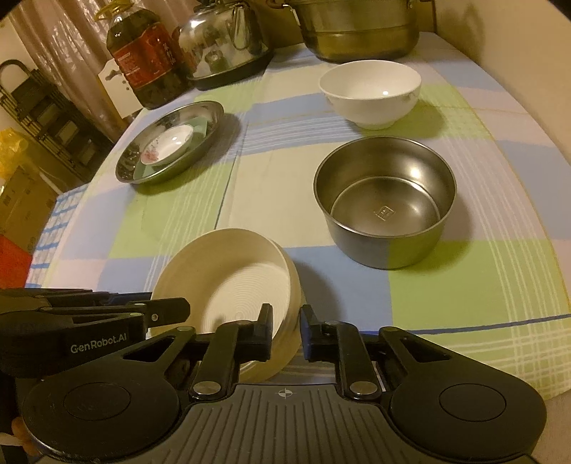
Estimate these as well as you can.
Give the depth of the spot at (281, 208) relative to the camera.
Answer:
27.3 centimetres
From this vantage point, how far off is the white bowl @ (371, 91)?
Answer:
30.0 centimetres
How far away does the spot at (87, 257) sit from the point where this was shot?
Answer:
33.9 centimetres
